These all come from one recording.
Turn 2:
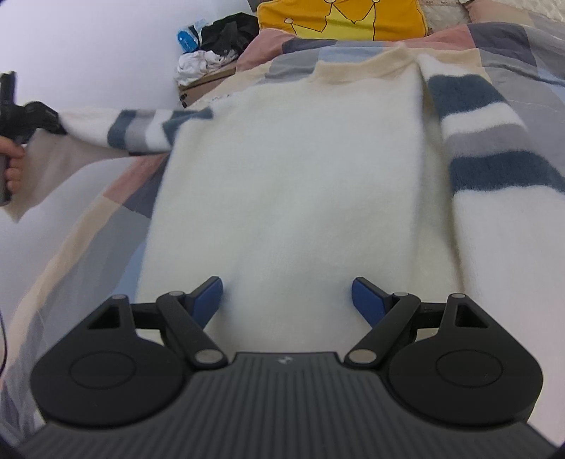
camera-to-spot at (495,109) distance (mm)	173
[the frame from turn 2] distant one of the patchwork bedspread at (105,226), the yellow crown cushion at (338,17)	yellow crown cushion
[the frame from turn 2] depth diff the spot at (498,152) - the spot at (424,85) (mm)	-115
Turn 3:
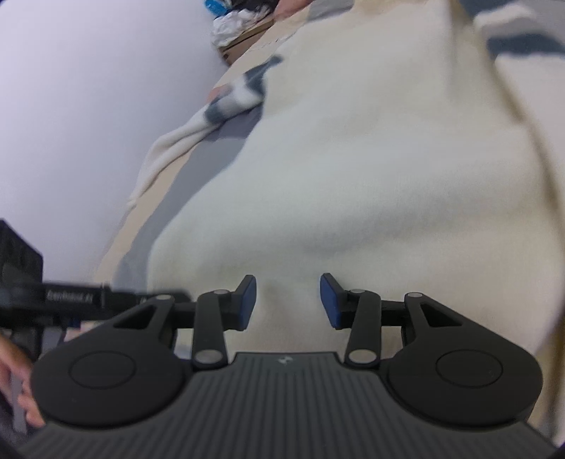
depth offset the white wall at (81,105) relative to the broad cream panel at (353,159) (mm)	581
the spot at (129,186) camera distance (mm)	1006
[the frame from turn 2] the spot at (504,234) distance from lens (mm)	124
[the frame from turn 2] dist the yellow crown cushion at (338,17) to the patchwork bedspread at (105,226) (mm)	889
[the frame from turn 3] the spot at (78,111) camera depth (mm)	750
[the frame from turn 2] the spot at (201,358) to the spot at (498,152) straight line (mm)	230
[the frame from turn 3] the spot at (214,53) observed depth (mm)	1112
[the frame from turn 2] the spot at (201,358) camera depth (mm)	55
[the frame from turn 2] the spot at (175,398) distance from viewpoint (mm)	41
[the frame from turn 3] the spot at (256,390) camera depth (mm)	47
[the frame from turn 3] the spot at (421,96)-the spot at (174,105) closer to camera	spot at (421,96)
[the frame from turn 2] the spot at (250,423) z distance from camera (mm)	37
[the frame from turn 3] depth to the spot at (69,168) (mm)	781
